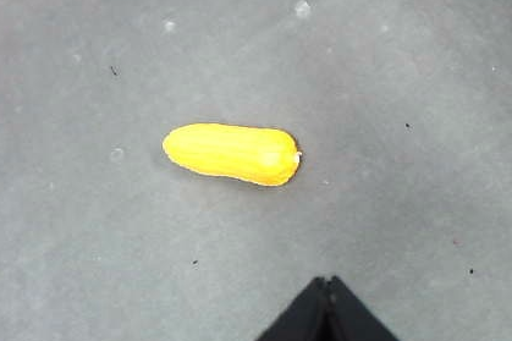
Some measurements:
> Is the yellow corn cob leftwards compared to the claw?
yep
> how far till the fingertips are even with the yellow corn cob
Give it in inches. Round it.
13 inches
